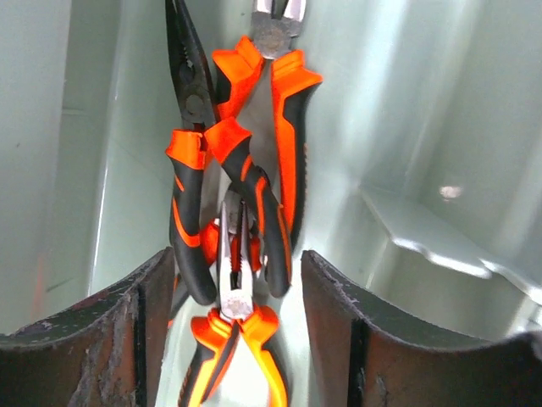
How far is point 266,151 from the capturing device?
0.697ft

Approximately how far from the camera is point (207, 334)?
0.196 meters

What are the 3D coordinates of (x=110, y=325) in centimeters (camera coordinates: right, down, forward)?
(-3.4, 2.5, 7.4)

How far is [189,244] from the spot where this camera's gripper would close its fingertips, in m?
0.049

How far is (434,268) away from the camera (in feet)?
0.510

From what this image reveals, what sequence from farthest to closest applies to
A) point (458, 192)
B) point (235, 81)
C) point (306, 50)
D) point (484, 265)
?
point (306, 50)
point (235, 81)
point (458, 192)
point (484, 265)

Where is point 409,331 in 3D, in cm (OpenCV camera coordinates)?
(2.7, 2.5, 7.2)

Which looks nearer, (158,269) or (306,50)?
(158,269)

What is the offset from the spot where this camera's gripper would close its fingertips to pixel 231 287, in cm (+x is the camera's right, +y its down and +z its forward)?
(-0.8, 2.3, 4.8)

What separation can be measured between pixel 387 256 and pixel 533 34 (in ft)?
0.404

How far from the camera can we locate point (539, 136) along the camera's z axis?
11.0cm

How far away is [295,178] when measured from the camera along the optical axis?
0.621 ft

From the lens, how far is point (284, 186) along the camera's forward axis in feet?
0.624

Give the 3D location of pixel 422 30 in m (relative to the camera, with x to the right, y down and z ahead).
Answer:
(0.075, -0.086, 0.187)

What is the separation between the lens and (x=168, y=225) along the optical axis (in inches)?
9.15

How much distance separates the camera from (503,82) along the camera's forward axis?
137 mm

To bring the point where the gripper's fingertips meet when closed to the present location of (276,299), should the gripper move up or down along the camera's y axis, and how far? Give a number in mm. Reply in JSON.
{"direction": "down", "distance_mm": 38}

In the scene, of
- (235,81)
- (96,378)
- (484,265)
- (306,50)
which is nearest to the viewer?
(96,378)

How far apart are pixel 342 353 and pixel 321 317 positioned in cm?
2.3

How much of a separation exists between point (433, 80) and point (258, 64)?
0.089m

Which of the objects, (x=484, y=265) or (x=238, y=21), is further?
(x=238, y=21)

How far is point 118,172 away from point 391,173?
16.6 cm

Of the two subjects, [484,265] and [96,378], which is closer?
[96,378]

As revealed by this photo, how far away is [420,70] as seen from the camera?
7.51 inches

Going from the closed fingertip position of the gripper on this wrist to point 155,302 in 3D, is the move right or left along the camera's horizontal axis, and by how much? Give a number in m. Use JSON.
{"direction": "left", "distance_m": 0.021}

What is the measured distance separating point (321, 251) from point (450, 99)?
104 mm

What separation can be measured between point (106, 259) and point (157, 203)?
0.058 m
